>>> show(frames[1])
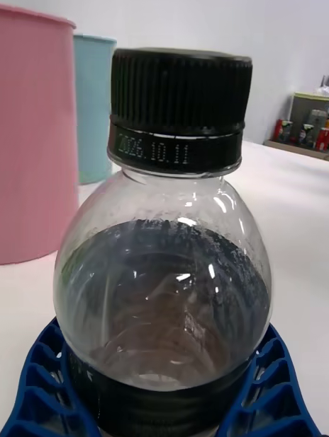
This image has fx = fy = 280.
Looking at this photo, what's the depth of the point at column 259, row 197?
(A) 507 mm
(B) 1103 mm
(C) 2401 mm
(A) 507 mm
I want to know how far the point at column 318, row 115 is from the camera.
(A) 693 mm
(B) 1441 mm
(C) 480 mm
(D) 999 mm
(B) 1441 mm
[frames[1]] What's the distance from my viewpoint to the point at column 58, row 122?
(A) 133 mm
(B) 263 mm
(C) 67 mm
(B) 263 mm
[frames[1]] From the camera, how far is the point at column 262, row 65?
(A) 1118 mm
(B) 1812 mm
(A) 1118 mm
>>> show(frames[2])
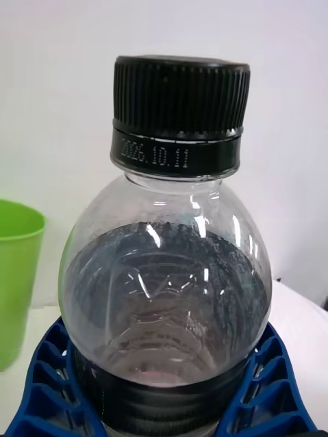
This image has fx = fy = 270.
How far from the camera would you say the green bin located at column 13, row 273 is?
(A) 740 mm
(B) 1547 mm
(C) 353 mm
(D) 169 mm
(C) 353 mm
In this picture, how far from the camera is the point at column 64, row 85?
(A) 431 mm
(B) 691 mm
(A) 431 mm
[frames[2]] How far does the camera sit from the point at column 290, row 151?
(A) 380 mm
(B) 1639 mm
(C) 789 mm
(C) 789 mm
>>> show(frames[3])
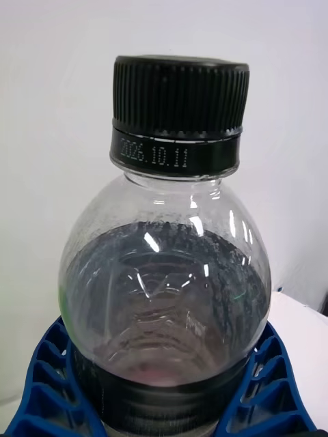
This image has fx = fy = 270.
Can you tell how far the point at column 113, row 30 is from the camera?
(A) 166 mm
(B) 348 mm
(B) 348 mm
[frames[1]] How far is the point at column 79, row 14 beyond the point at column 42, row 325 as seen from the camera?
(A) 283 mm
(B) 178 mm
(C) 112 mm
(A) 283 mm
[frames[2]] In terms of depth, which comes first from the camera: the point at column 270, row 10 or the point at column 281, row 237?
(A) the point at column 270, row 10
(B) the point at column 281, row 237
(A) the point at column 270, row 10
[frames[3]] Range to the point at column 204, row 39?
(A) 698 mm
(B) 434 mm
(B) 434 mm
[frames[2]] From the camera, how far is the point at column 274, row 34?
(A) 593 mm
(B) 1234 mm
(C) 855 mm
(A) 593 mm
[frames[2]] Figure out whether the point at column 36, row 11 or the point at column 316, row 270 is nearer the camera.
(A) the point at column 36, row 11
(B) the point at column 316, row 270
(A) the point at column 36, row 11
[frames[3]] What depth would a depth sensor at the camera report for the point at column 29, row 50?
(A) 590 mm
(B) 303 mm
(B) 303 mm
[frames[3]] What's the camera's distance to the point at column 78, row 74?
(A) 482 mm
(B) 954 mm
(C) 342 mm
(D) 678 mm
(C) 342 mm
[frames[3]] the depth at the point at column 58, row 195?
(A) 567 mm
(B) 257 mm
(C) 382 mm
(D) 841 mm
(C) 382 mm
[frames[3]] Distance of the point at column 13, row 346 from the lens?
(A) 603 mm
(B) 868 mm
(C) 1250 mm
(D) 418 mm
(D) 418 mm
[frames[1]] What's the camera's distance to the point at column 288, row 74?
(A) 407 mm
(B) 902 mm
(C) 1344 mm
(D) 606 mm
(C) 1344 mm
